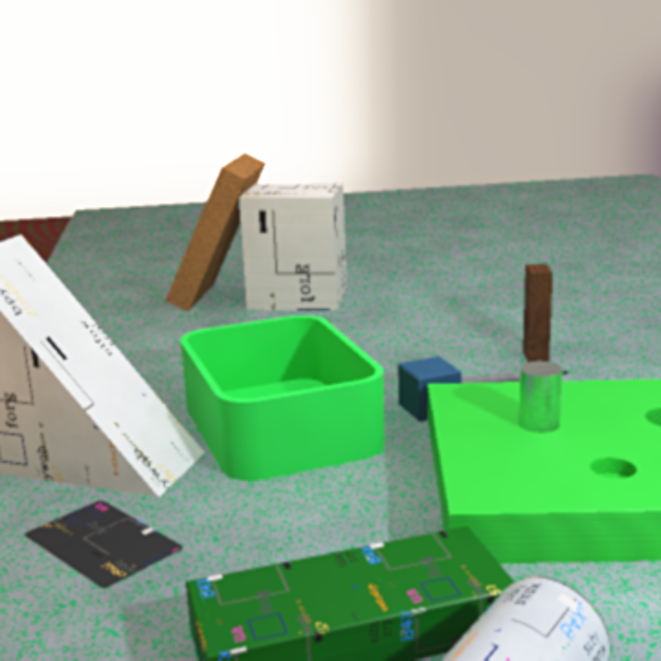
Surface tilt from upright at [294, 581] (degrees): 90
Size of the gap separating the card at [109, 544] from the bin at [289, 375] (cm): 7
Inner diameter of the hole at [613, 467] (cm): 3
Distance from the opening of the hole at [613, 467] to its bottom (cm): 1
